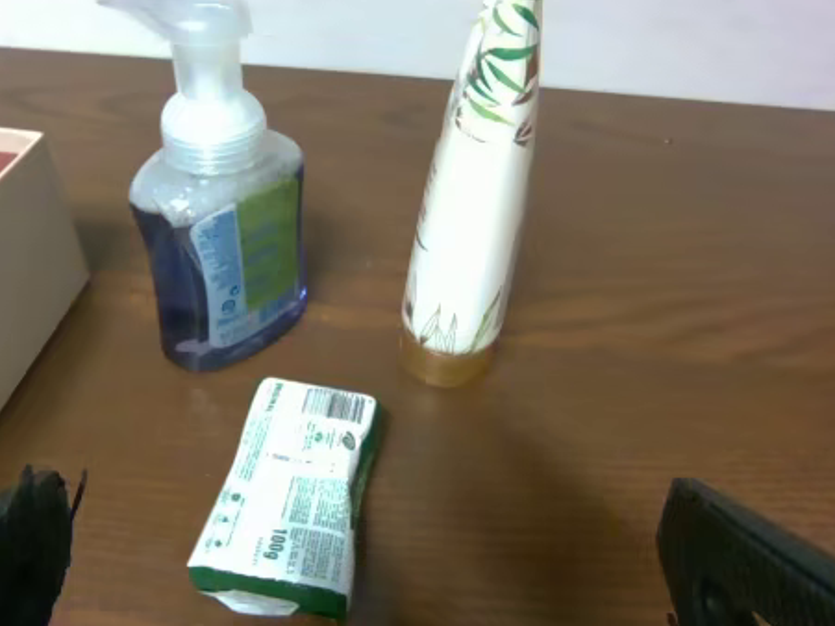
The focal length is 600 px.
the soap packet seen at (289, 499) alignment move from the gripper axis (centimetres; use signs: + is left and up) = 2.6, -8.3
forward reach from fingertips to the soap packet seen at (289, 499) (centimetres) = 9.6
